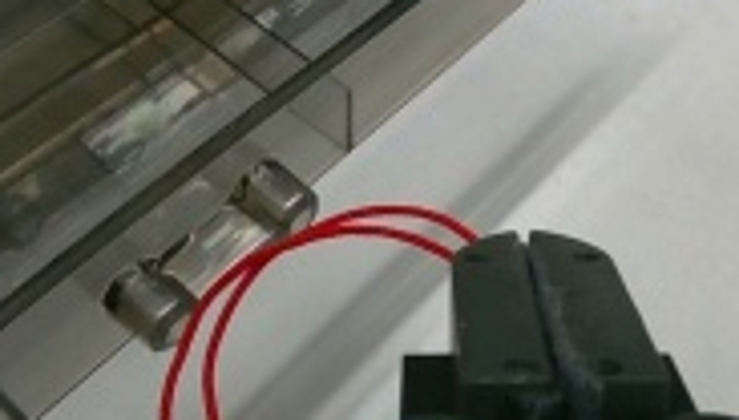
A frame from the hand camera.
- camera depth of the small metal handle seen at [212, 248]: 5 inches.
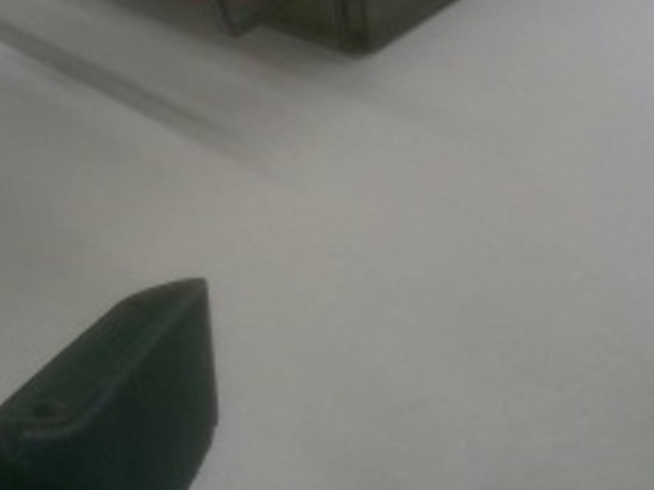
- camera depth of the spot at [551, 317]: 7 inches.
